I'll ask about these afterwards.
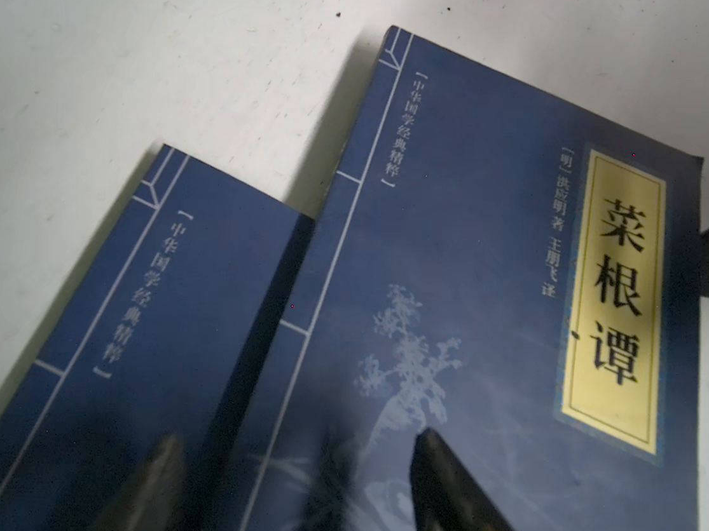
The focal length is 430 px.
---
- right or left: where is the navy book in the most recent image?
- right
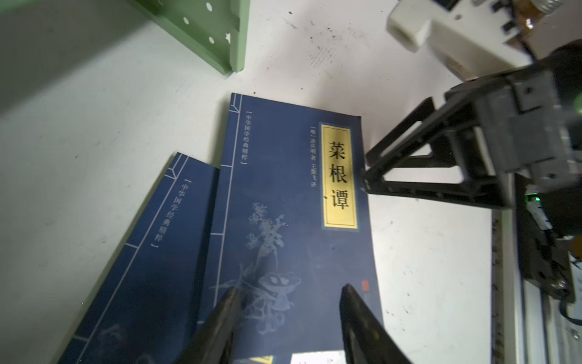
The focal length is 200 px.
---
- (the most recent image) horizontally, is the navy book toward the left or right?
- left
